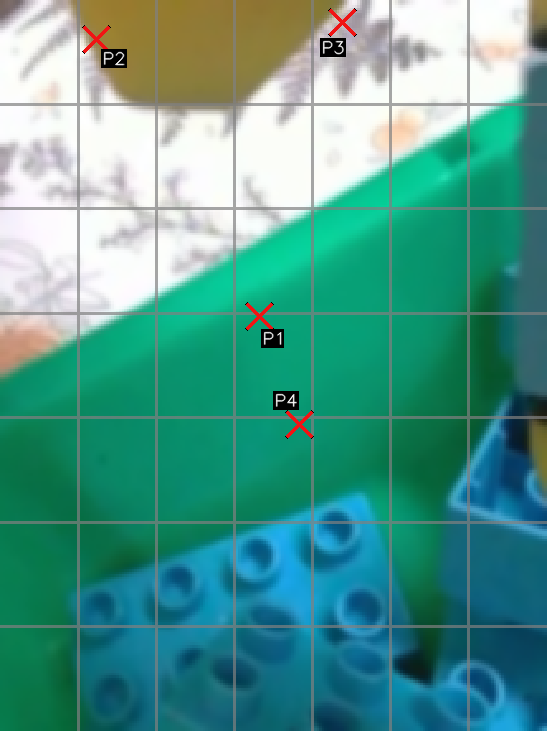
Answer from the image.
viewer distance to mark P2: 88 millimeters
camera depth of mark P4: 178 millimeters
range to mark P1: 155 millimeters
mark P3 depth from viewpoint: 296 millimeters
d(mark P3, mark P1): 178 millimeters
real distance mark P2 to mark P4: 102 millimeters
